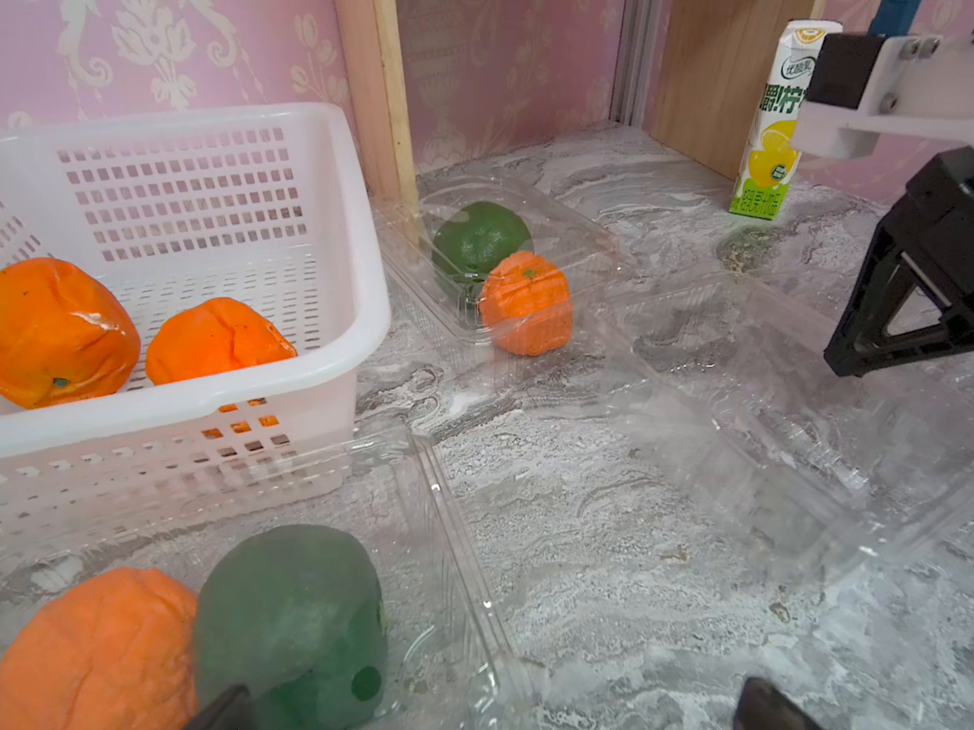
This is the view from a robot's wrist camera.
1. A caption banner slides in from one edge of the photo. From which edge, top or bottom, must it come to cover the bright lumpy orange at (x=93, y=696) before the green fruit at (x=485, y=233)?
bottom
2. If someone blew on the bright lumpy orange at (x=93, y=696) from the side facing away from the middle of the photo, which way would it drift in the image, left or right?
right
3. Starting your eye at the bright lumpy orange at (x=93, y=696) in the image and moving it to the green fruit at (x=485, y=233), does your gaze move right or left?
right
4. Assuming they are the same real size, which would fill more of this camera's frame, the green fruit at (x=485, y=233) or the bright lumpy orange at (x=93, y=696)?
the bright lumpy orange
